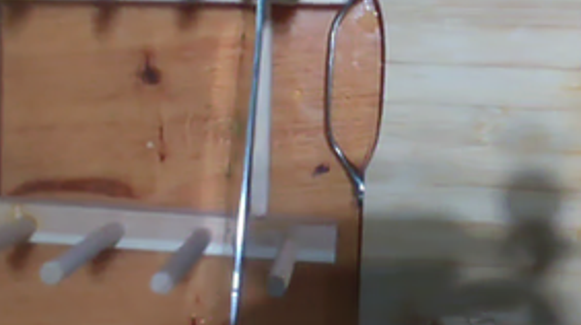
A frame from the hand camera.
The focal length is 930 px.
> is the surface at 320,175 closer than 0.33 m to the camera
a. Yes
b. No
b
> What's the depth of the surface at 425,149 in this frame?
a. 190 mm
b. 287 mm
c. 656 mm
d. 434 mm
d
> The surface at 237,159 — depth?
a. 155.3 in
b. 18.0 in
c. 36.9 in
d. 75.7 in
b
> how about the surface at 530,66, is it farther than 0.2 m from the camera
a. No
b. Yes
b
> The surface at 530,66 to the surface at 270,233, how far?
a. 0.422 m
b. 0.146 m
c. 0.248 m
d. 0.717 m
b
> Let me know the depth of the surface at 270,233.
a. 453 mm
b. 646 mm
a
